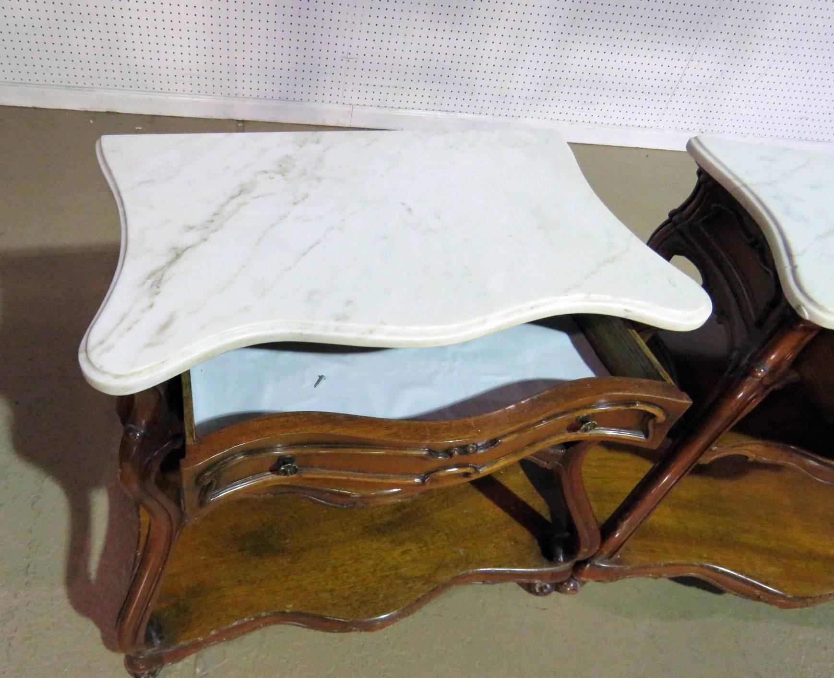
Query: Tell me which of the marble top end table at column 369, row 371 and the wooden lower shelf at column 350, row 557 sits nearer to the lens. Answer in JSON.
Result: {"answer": "marble top end table"}
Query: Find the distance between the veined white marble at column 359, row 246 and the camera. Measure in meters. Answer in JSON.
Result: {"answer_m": 0.914}
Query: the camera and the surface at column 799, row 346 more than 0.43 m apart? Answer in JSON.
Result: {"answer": true}
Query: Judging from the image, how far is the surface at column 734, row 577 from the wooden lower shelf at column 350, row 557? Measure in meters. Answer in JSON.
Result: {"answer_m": 0.486}
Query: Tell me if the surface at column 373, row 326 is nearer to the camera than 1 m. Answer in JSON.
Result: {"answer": true}
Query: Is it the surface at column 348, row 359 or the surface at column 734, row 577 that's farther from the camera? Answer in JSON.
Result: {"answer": "surface at column 734, row 577"}
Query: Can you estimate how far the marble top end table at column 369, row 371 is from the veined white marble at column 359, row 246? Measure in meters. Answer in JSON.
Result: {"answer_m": 0.137}
